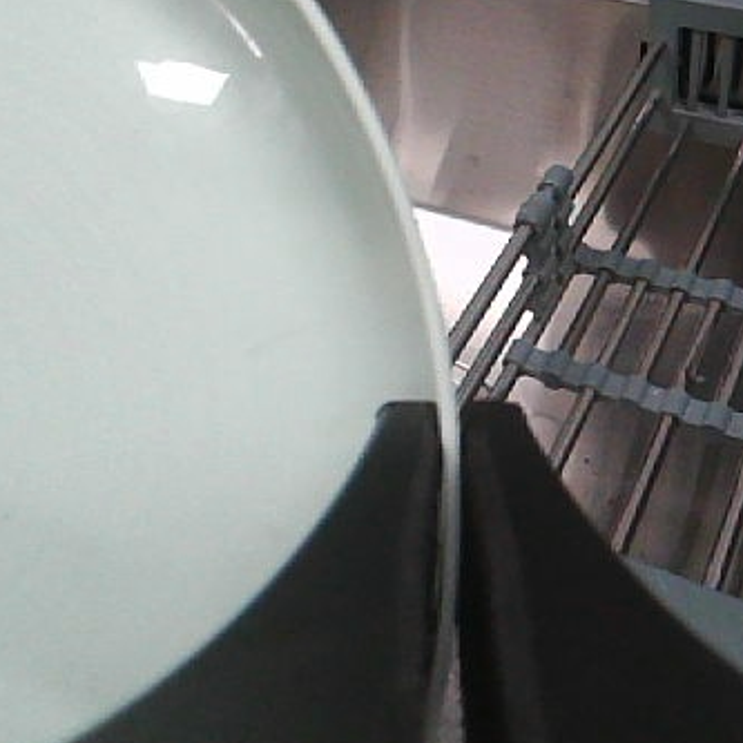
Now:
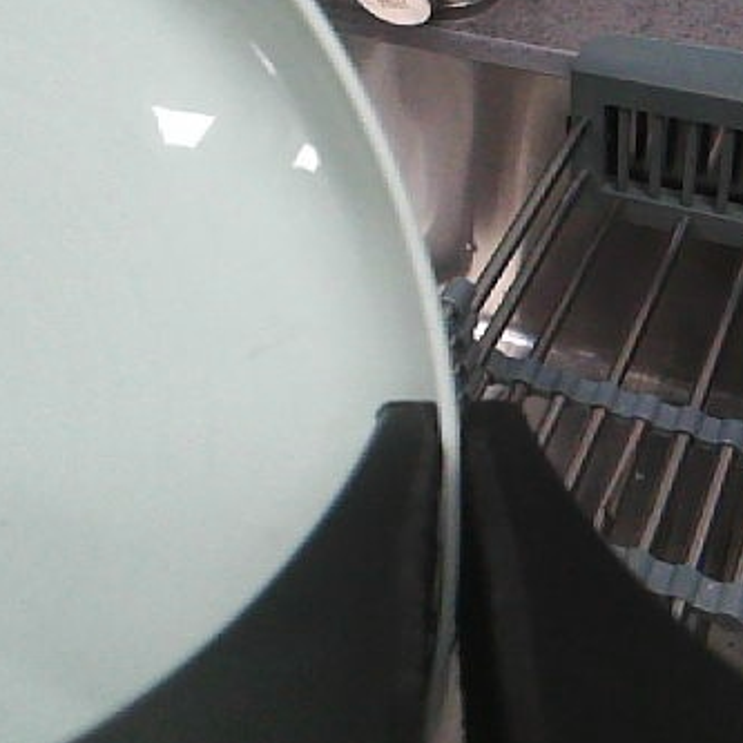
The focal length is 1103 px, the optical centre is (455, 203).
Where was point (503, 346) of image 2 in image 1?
[588, 240]
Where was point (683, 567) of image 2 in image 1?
out of view
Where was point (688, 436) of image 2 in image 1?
out of view
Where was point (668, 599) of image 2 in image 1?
out of view
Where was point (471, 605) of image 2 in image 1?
on the gripper
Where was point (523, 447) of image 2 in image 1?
on the gripper
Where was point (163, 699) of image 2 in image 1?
on the gripper
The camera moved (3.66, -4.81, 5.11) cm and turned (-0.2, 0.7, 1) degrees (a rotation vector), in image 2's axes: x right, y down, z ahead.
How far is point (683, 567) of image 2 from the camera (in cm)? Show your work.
Same point in image 1: out of view, so can't triangulate
Estimated depth ≈ 41.0 cm
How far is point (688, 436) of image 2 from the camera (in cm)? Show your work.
Same point in image 1: out of view, so can't triangulate
Estimated depth ≈ 42.3 cm
